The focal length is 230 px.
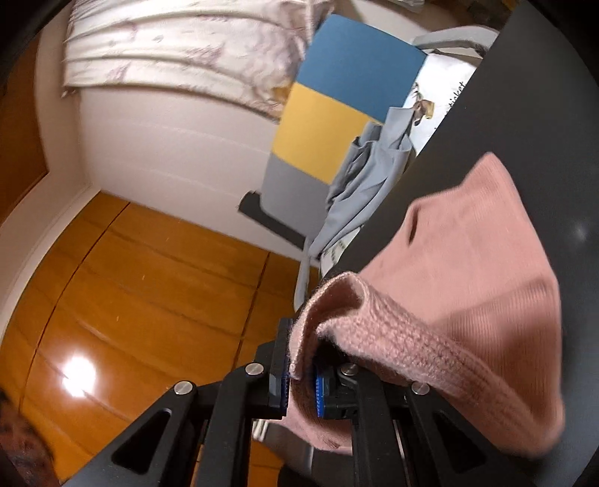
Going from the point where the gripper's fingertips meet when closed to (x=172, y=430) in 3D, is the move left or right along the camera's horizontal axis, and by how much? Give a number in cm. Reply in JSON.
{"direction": "left", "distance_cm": 3.7}

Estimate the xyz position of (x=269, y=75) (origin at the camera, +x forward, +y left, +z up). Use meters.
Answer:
(0.808, 0.137, 0.860)

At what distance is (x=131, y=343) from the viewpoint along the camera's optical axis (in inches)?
41.61

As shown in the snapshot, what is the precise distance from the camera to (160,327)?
3.930ft

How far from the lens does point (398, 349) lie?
0.241 ft

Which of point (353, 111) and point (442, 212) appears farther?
point (353, 111)

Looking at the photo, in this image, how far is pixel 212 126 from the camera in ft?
3.573

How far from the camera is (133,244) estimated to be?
1.410 metres

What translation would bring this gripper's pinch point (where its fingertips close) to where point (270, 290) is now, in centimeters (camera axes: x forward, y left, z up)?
(152.5, 20.9, -18.3)

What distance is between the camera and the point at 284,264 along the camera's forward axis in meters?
1.839

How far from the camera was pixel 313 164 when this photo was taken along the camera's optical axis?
985 millimetres

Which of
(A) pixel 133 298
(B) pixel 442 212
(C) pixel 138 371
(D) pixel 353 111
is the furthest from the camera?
(A) pixel 133 298

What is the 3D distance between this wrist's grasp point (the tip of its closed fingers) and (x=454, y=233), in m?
0.208

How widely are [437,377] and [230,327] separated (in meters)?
1.454

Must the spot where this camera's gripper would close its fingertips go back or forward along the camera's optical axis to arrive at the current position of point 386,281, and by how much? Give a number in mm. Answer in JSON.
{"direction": "forward", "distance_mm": 193}

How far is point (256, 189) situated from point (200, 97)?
69.6cm

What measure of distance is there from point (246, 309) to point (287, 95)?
4.287 ft

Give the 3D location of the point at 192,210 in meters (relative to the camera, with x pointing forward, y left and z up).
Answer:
(1.577, 0.806, 0.376)

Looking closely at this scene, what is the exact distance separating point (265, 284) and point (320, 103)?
49.36 inches

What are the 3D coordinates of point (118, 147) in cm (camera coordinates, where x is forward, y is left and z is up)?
(114.4, 132.5, 83.5)

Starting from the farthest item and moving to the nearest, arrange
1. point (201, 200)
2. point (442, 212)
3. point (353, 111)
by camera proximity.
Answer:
point (201, 200) → point (353, 111) → point (442, 212)

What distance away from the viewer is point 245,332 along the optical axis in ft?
4.607

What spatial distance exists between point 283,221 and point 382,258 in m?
1.007

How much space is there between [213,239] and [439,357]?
1.817 m

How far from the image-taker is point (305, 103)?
2.652ft

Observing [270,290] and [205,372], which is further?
[270,290]

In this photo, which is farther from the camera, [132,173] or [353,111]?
[132,173]
